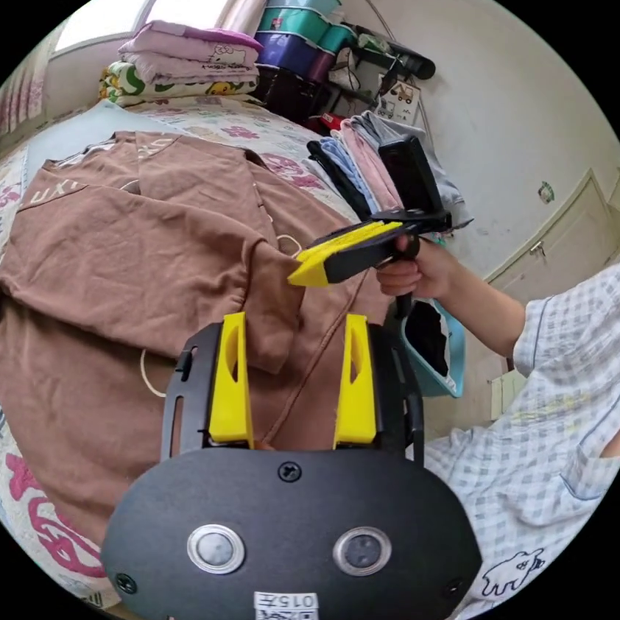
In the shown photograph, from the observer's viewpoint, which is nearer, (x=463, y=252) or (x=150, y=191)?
(x=150, y=191)

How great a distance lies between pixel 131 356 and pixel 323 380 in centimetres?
24.4

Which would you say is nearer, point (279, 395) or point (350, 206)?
point (279, 395)

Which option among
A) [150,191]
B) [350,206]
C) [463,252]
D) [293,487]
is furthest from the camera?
[463,252]

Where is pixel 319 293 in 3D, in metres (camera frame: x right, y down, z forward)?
(0.016, -0.028, 0.347)

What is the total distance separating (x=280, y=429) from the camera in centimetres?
21.4

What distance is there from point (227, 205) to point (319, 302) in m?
0.269

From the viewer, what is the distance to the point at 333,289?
14.45 inches

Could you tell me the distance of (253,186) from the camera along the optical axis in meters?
0.432

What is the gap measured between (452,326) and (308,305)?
120.3 centimetres

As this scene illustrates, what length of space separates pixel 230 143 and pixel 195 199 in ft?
1.587

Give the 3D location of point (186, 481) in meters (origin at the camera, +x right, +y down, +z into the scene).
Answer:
(-0.033, 0.048, 0.039)

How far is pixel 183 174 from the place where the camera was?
0.353 metres

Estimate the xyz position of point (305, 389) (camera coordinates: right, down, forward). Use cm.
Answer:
(-0.5, 10.0, 25.2)

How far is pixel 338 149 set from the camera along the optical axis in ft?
2.056

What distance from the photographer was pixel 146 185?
0.948 ft

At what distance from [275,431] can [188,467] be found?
19.0cm

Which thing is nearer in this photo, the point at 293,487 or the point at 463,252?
the point at 293,487

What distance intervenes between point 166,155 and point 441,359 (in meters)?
1.289

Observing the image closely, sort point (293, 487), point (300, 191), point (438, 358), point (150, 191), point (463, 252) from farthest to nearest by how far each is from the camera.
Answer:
point (463, 252) > point (438, 358) > point (300, 191) > point (150, 191) > point (293, 487)

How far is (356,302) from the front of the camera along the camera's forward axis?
381 mm

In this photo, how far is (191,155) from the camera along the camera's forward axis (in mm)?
402

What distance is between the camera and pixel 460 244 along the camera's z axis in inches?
92.10
